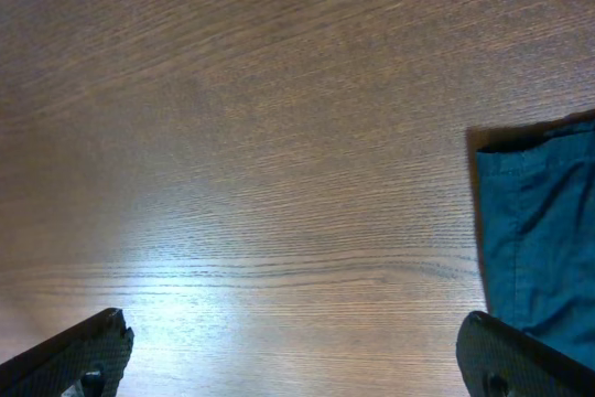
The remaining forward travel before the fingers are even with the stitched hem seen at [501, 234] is 11 cm.
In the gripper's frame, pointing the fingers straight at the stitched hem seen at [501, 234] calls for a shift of 12 cm to the right and 4 cm down.
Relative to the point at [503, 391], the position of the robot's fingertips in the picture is higher.
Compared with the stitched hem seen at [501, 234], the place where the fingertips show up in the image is lower.
